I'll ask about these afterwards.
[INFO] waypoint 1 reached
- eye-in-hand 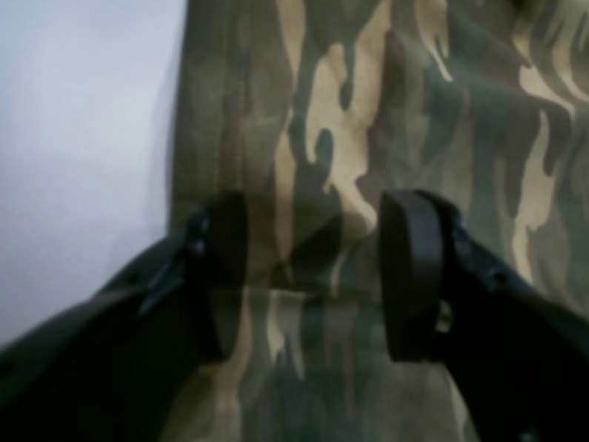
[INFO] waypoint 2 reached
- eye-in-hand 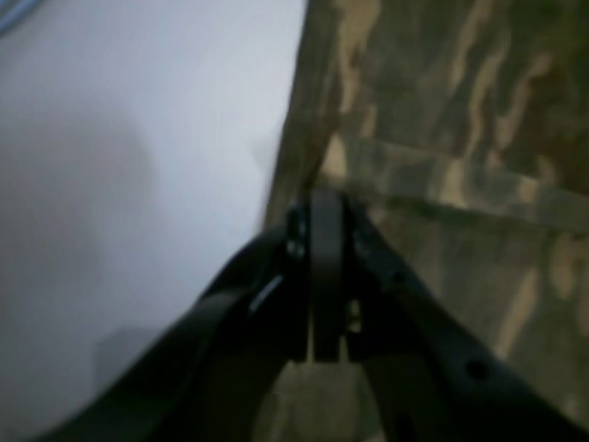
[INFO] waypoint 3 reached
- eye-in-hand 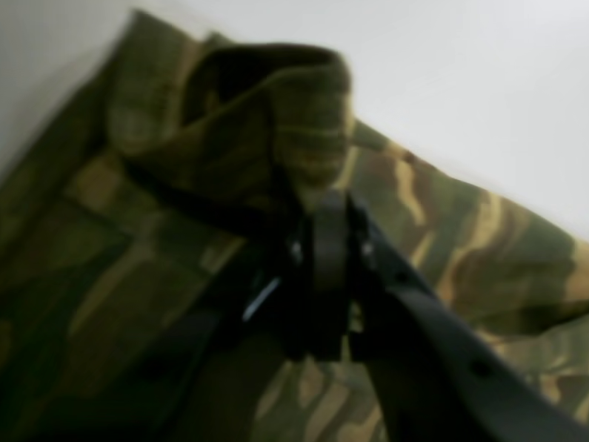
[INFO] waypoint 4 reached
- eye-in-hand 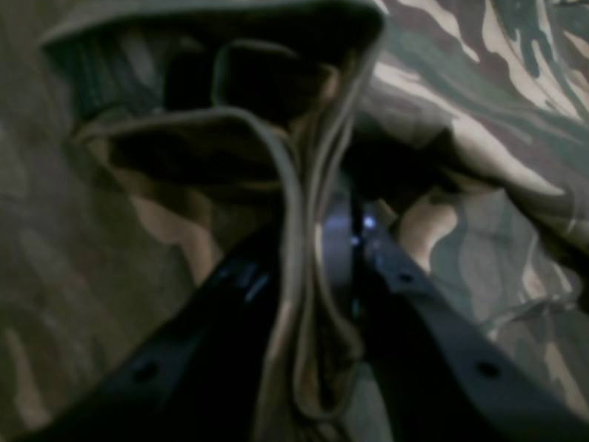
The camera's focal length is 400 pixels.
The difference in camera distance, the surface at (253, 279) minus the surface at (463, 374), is 2.8 cm.
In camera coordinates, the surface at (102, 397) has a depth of 5.8 cm.
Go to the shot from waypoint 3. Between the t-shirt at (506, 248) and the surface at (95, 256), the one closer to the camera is the surface at (95, 256).
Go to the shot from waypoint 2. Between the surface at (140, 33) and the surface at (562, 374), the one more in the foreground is the surface at (562, 374).
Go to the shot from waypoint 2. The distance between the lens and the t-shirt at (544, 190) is 16.7 cm.
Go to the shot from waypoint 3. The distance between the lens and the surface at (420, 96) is 19.0 cm.
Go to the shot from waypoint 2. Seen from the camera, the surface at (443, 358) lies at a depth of 6.1 cm.
